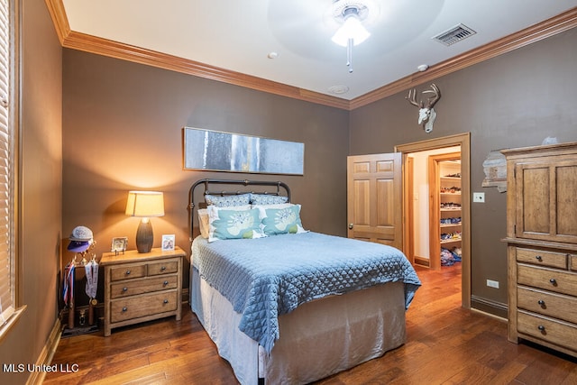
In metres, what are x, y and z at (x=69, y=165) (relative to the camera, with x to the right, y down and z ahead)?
(-2.21, -0.27, 2.82)

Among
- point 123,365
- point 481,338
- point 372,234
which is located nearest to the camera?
point 123,365

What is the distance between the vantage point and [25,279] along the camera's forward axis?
5.50 feet

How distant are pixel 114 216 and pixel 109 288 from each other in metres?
0.82

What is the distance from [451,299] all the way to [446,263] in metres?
1.95

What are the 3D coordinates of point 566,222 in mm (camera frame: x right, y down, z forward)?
(2187, 234, 2189)

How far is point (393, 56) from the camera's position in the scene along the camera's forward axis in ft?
10.6

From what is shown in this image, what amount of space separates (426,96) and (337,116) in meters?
1.44

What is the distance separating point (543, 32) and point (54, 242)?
4935 mm

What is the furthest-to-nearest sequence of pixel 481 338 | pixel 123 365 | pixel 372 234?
pixel 372 234, pixel 481 338, pixel 123 365

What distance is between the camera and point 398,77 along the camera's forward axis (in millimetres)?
3811

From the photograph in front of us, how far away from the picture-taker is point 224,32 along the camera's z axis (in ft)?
9.11

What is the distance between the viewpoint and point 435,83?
11.8 ft

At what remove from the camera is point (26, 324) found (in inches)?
65.6

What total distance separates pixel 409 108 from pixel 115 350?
431 centimetres

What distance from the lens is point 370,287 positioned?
218 centimetres

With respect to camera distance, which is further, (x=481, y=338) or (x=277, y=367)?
(x=481, y=338)

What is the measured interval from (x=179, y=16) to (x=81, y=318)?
9.82ft

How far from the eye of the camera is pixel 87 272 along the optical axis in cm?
259

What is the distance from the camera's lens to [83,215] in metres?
2.87

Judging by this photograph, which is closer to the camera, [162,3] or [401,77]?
[162,3]

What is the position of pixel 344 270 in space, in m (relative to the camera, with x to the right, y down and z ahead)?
(0.41, 0.56, 2.00)

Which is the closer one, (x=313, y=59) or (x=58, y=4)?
(x=58, y=4)
